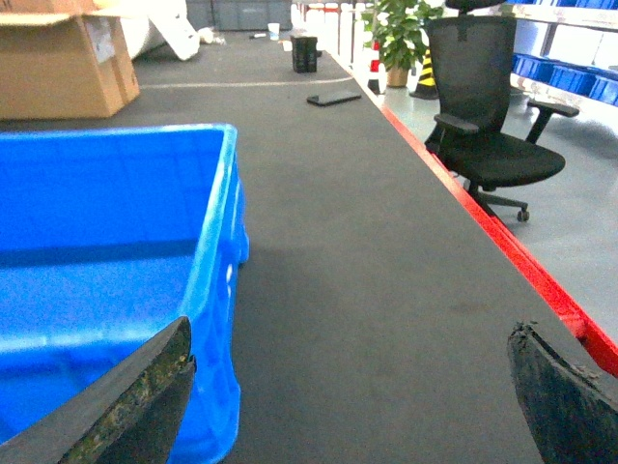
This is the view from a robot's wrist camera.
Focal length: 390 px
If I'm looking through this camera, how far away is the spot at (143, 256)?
About 509 mm.
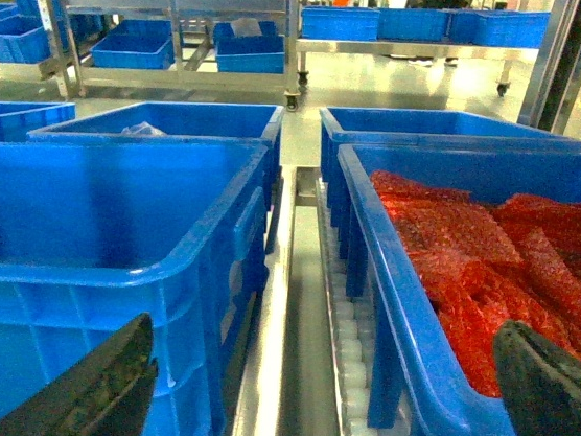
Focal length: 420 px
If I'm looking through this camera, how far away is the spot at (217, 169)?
About 506 mm.
